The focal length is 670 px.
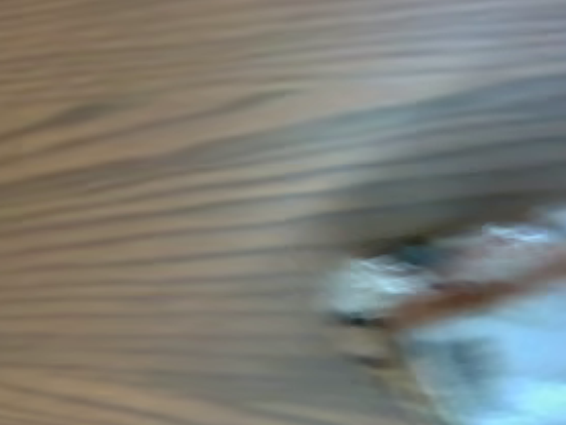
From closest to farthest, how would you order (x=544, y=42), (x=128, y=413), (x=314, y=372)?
(x=544, y=42)
(x=314, y=372)
(x=128, y=413)

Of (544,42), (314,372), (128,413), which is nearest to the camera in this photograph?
(544,42)

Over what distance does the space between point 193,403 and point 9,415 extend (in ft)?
0.317

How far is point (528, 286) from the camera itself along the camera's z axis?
238 mm

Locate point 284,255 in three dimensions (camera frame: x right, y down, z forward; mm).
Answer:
(0, 16, 256)

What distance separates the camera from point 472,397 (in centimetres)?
24.0

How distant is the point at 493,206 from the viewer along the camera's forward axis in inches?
9.41

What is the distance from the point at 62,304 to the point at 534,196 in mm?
187

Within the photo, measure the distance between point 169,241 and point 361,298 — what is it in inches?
3.07

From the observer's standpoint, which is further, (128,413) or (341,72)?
(128,413)

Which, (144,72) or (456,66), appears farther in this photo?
(144,72)

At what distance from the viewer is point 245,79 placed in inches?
10.02

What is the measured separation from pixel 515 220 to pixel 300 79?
8.7 centimetres

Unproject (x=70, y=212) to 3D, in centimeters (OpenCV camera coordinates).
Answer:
(-9.1, 0.0, 27.6)

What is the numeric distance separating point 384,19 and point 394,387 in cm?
12.9

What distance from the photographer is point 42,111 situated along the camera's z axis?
0.902ft

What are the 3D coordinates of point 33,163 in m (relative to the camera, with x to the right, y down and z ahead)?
(-0.108, -0.022, 0.278)

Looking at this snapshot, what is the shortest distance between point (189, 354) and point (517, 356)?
119 millimetres

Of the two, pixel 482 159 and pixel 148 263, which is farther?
pixel 148 263

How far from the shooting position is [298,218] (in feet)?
0.832

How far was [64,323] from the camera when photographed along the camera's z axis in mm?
281

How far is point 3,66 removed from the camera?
0.278 metres

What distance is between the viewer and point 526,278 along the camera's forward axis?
0.238 meters
